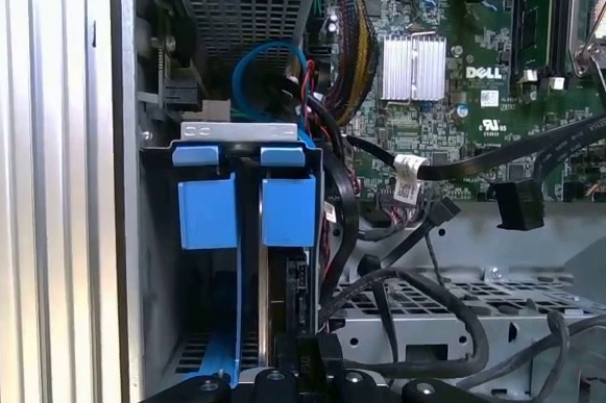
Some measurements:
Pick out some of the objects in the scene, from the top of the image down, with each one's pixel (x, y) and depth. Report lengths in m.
- silver heatsink: [413, 67], 0.283 m
- blue cable: [239, 98], 0.216 m
- black cable: [326, 119], 0.213 m
- black cable: [548, 159], 0.141 m
- black cable: [336, 171], 0.198 m
- black cable connector: [520, 204], 0.110 m
- black cable: [373, 234], 0.292 m
- black cable: [381, 298], 0.230 m
- black cable: [524, 357], 0.213 m

